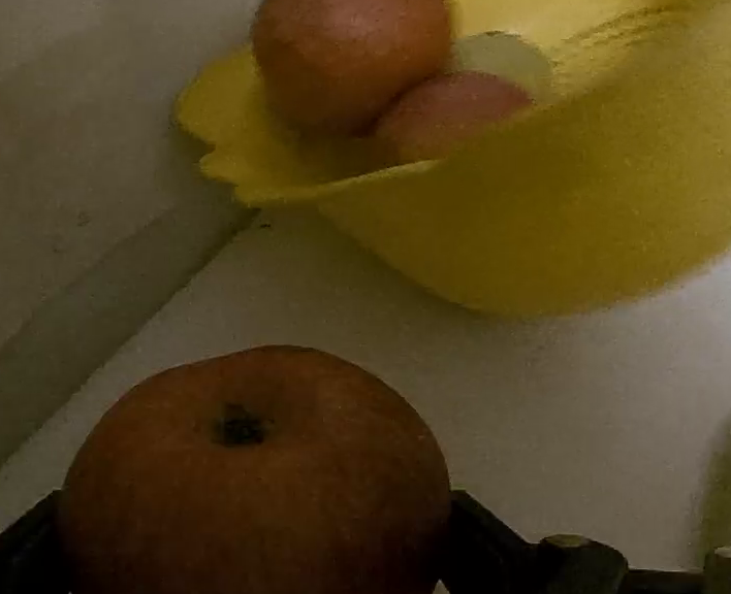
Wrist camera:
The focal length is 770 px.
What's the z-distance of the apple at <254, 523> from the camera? 99 mm
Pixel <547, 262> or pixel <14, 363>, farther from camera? Pixel <14, 363>
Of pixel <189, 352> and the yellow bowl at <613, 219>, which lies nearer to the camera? The yellow bowl at <613, 219>
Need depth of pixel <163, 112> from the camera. 249 mm
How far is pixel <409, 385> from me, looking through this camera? 230 mm
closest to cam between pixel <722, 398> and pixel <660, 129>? Pixel <660, 129>
